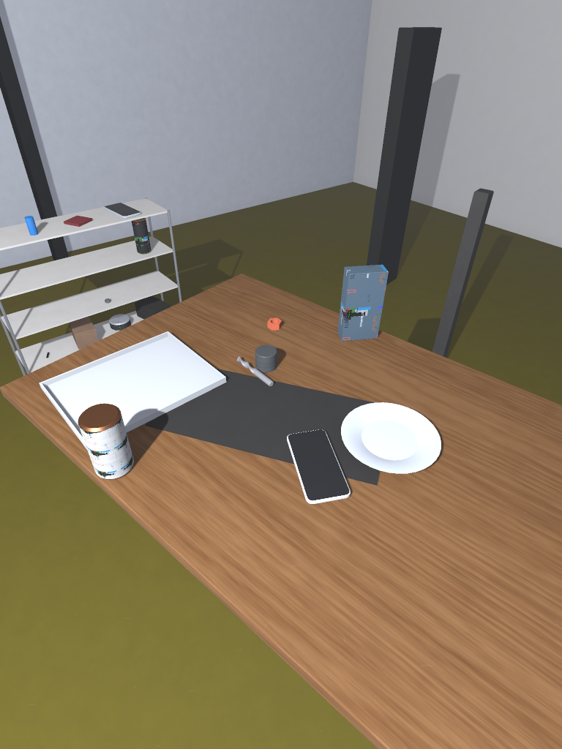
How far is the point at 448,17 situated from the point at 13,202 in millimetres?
3449

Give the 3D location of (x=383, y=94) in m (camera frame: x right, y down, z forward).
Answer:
(0.932, -2.537, 4.184)

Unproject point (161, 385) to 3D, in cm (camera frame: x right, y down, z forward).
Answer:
(-25.5, 2.3, 98.5)

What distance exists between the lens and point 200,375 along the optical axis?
101.3 cm

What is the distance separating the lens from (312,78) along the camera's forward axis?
3.935m

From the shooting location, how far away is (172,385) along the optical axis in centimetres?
98.4

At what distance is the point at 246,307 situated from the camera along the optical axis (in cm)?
126.1

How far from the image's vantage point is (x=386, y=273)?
3.413 ft

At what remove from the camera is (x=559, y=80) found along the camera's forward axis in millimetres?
3128

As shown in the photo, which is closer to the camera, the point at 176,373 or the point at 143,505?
the point at 143,505

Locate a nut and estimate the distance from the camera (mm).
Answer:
(274, 324), 1162 mm

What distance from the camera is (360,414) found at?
908 mm

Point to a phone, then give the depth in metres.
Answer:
[317,467], 0.806 metres

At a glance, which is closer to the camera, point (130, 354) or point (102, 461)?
point (102, 461)

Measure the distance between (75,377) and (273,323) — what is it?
47.6cm

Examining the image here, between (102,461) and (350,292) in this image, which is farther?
(350,292)

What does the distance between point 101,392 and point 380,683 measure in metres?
0.724

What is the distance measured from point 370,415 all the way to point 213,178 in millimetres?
3427

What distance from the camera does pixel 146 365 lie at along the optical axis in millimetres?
1040
